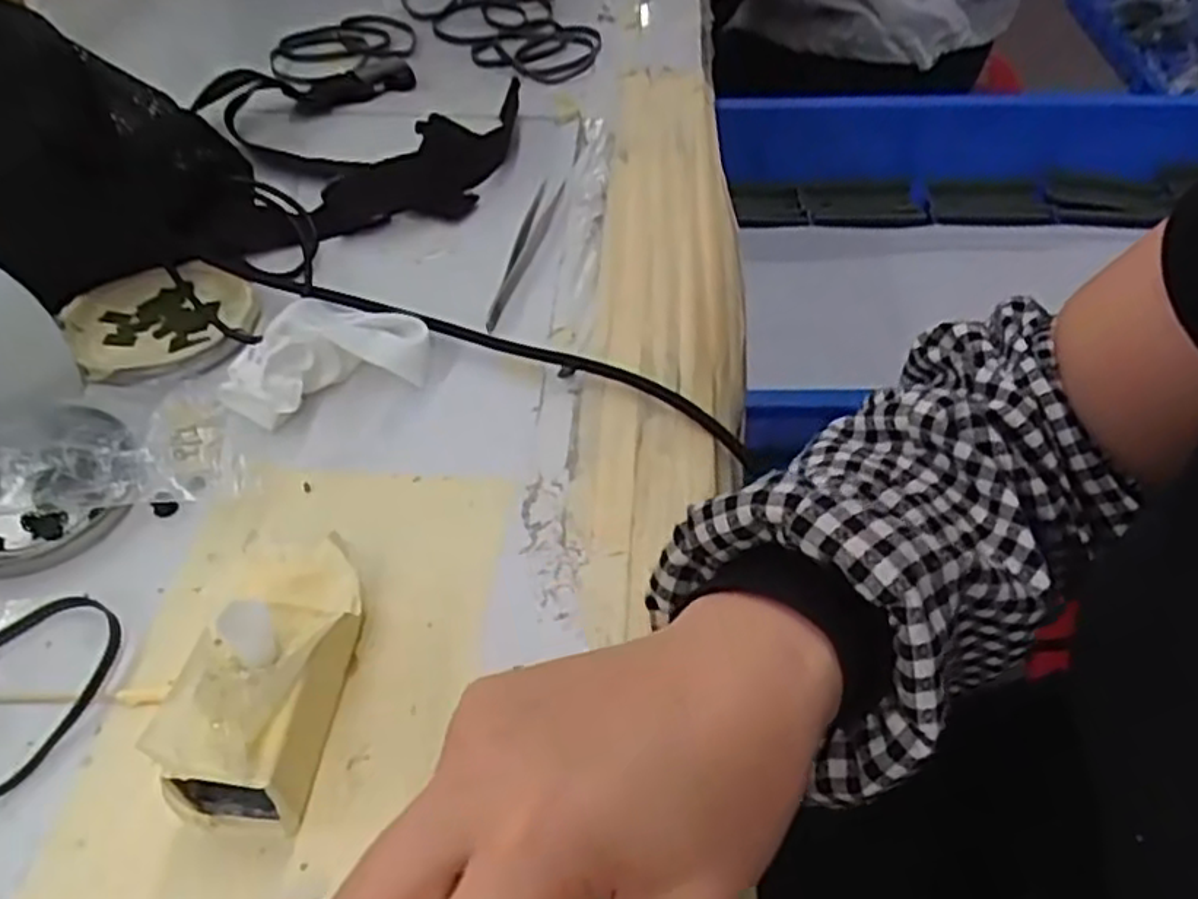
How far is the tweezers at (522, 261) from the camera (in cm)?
44.2
